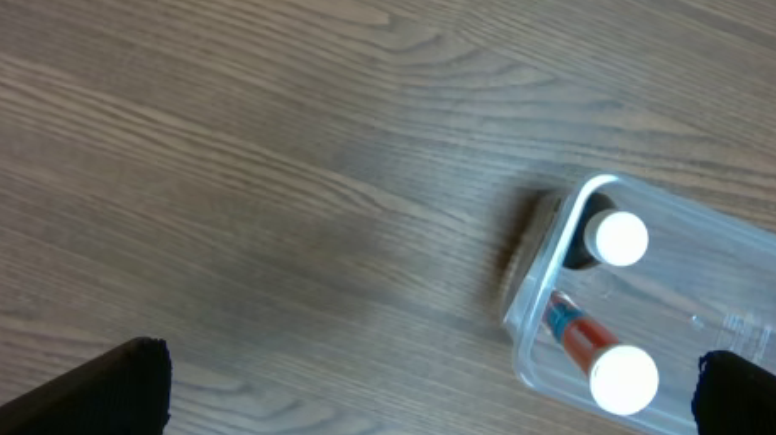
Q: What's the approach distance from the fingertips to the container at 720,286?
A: 27.2 centimeters
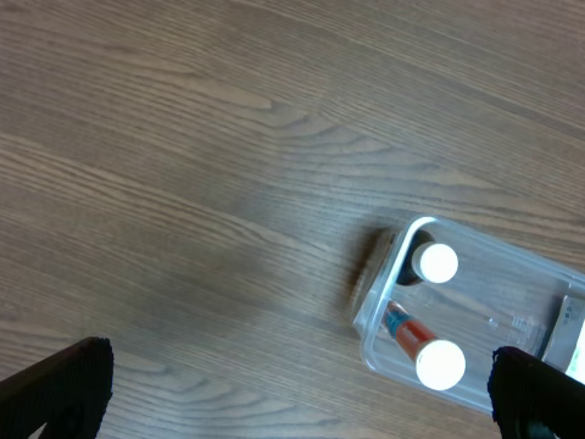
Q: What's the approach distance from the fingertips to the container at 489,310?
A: 26.5 centimeters
